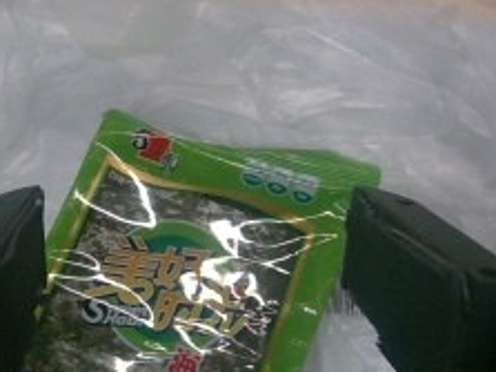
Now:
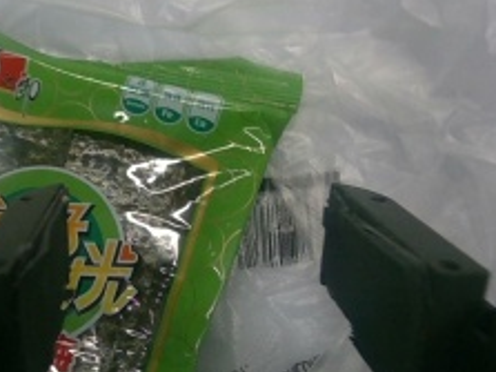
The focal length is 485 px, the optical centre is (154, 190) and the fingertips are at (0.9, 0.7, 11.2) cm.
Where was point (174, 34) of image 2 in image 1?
[276, 129]
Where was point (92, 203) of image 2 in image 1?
[214, 251]
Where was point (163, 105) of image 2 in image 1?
[274, 181]
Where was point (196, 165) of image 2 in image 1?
[296, 227]
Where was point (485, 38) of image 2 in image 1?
out of view
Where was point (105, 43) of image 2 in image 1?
[220, 132]
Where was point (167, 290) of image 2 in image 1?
[272, 323]
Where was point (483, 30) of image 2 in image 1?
out of view
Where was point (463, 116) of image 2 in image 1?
out of view
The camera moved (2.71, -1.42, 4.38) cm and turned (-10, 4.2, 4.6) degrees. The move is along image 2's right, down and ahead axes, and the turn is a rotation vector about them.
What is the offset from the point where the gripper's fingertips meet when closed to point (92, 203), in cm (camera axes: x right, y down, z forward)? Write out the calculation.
Match in image 1: (214, 251)
Lens distortion: small
Without the rotation = (214, 251) rotated by (10, -4.2, -4.6) degrees = (179, 162)
Parallax in x = 179 - 92 = 87 px
Pixels from centre = 179 - 154 = 25 px
Depth = (focal length * move right - pixels from centre * move ahead) / parallax = (485 * 2.71 - 25 * 4.38) / 87 = (1314.35 - 109.5) / 87 = 1204.85 / 87 = 13.8 cm
Right of the camera = (x - centre x) * depth / focal length = (92 - 154) * 13.8 / 485 = -1.8 cm
Down from the camera = (y - centre y) * depth / focal length = (203 - 190) * 13.8 / 485 = 0.4 cm
From the fingertips = (right, down, depth) - fingertips = (-1.8, 0.4, 13.8) - (0.9, 0.7, 11.2) = (-2.7, -0.3, 2.6) cm
Between the fingers? no
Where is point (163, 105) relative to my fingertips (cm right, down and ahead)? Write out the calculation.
Match in image 1: (274, 181)
Lens distortion: small
Without the rotation = (274, 181) rotated by (10, -4.2, -4.6) degrees = (234, 88)
Parallax in x = 234 - 163 = 71 px
Pixels from centre = 234 - 154 = 80 px
Depth = (focal length * move right - pixels from centre * move ahead) / parallax = (485 * 2.71 - 80 * 4.38) / 71 = (1314.35 - 350.4) / 71 = 963.95 / 71 = 13.6 cm
Right of the camera = (x - centre x) * depth / focal length = (163 - 154) * 13.6 / 485 = 0.3 cm
Down from the camera = (y - centre y) * depth / focal length = (105 - 190) * 13.6 / 485 = -2.4 cm
From the fingertips = (right, down, depth) - fingertips = (0.3, -2.4, 13.6) - (0.9, 0.7, 11.2) = (-0.6, -3.1, 2.4) cm
Between the fingers? no
